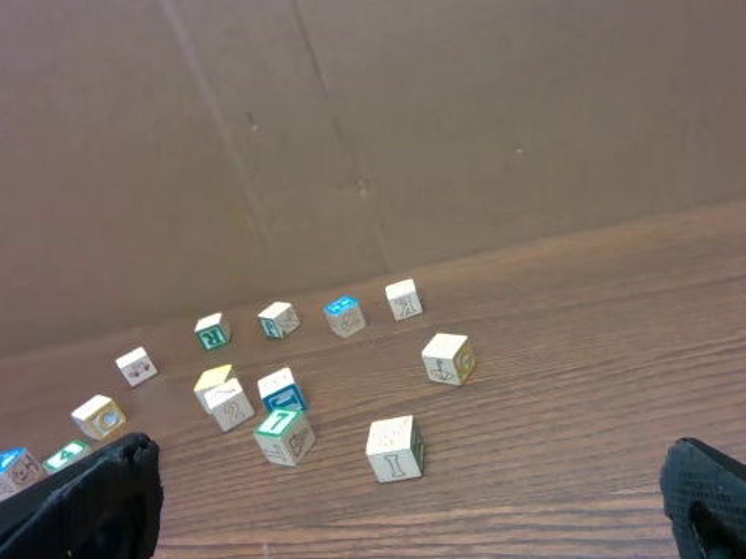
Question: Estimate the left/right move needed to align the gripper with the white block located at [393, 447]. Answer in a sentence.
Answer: Laterally, the white block located at [393, 447] lies away from the gripper tips by 2.0 centimetres to the left.

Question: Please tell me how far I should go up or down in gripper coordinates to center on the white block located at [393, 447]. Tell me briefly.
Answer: Move the gripper 16.5 centimetres down.

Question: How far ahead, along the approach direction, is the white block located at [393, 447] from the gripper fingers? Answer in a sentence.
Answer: Measured along the approach axis, the fingertips are short of the white block located at [393, 447] by 17.9 centimetres.

